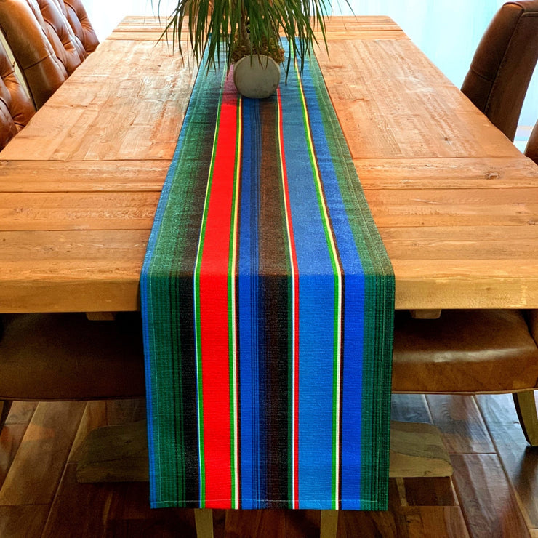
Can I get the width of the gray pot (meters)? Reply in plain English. I'd put it at 0.11 m.
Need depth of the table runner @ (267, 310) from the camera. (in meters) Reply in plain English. Estimated at 1.91 m.
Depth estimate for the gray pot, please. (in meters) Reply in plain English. Close to 2.64 m.
